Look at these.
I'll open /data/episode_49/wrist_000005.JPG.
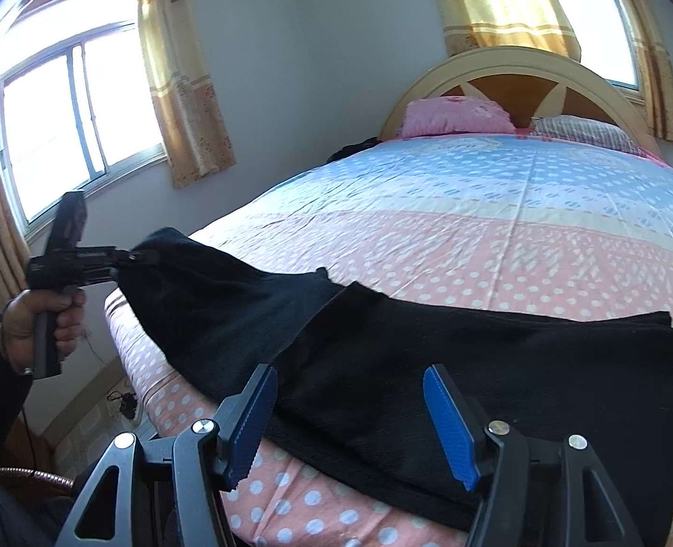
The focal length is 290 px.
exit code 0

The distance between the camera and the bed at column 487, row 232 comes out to thirty-three centimetres.
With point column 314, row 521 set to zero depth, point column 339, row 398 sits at six centimetres.
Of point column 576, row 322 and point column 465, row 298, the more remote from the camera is point column 465, row 298.
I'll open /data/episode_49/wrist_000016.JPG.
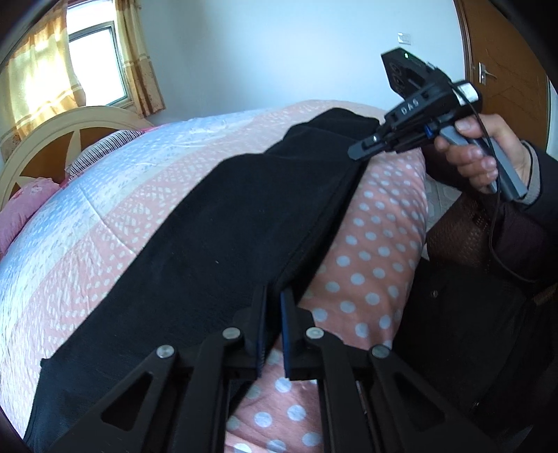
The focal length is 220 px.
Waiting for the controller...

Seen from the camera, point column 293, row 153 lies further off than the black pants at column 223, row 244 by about nine centimetres.
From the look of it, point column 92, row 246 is twenty-four centimetres from the camera.
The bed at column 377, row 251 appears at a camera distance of sixteen centimetres.
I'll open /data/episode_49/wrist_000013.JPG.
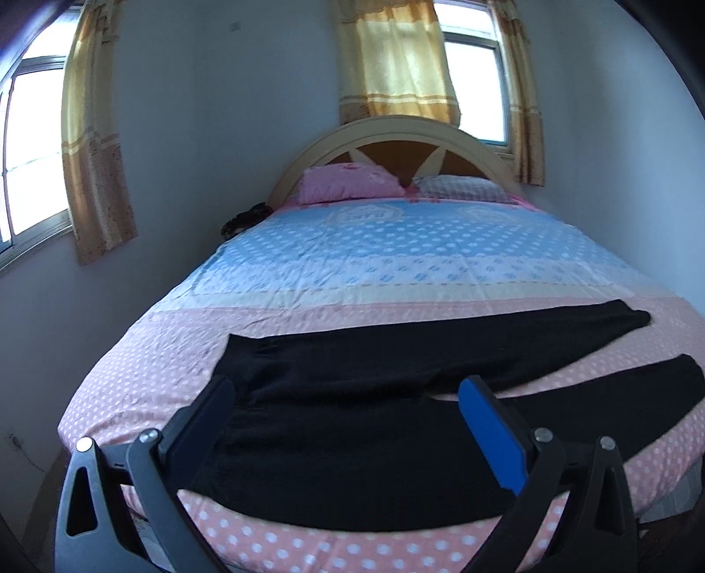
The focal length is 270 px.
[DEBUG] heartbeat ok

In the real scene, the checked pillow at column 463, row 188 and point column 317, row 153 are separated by one hundred centimetres, point to point.
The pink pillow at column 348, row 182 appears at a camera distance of one hundred thirty-seven centimetres.
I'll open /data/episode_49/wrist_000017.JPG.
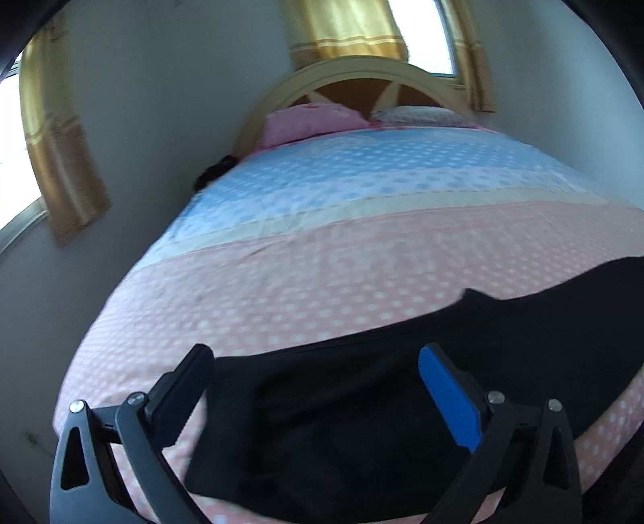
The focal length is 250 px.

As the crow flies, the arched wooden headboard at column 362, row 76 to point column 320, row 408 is one hundred eighty-six centimetres.
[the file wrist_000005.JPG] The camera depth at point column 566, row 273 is twenty-two centimetres.
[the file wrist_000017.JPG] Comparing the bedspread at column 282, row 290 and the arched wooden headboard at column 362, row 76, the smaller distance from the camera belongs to the bedspread.
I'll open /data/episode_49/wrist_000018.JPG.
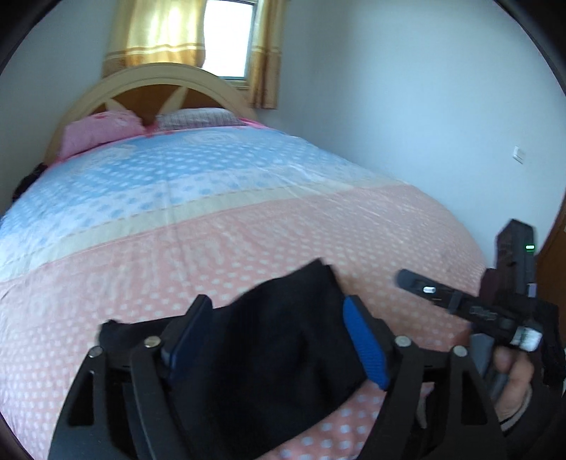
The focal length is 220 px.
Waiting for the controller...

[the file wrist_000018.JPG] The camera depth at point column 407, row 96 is one hundred three centimetres.
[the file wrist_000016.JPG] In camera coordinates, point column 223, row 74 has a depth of one hundred forty-three centimetres.
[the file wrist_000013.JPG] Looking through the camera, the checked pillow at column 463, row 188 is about one hundred thirty-nine centimetres away.
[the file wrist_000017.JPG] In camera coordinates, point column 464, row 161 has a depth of fifty-six centimetres.
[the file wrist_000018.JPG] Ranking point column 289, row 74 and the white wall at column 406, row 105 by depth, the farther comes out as point column 289, row 74.
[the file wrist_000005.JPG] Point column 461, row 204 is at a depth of forty-three centimetres.
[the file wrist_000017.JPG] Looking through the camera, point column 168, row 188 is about one hundred forty-seven centimetres away.
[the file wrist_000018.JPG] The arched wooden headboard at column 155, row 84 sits one hundred twelve centimetres from the camera.
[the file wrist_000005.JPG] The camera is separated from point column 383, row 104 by one hundred seventy-eight centimetres.
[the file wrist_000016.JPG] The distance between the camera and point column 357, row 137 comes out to twenty-nine centimetres.
